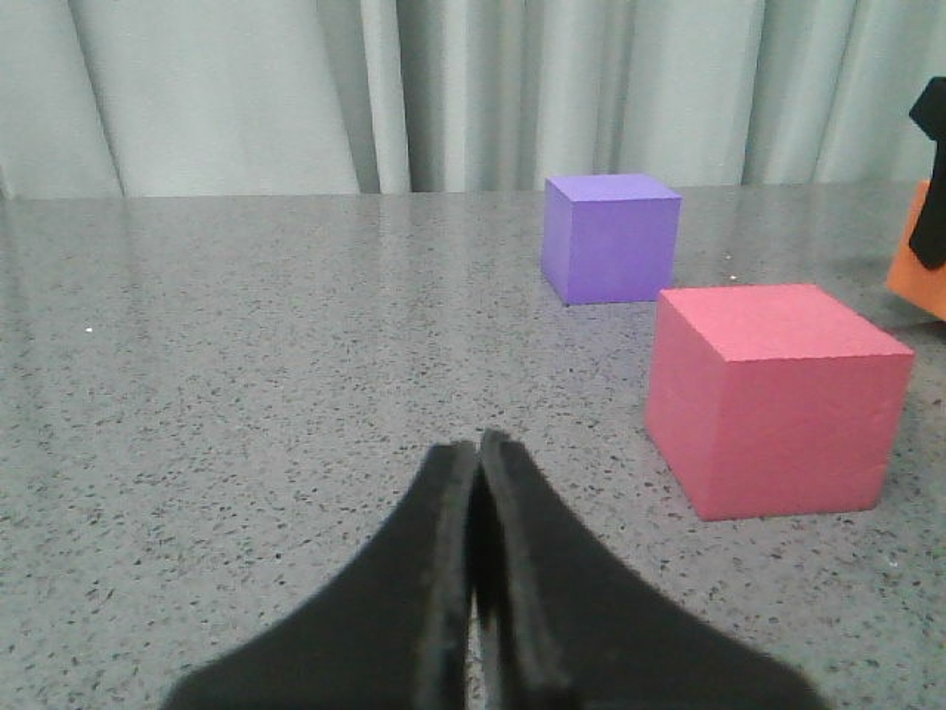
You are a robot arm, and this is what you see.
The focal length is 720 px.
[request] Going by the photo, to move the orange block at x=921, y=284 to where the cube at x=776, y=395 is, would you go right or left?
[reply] left
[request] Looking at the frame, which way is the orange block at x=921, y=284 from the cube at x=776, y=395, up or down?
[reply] up
